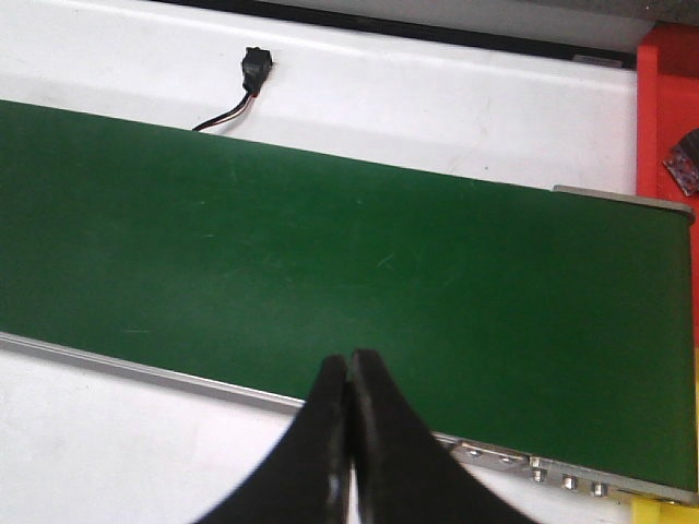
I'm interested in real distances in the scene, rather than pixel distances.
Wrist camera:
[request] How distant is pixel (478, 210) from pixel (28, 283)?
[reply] 259 mm
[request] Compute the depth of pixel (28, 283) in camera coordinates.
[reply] 306 mm
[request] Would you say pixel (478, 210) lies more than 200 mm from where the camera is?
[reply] yes
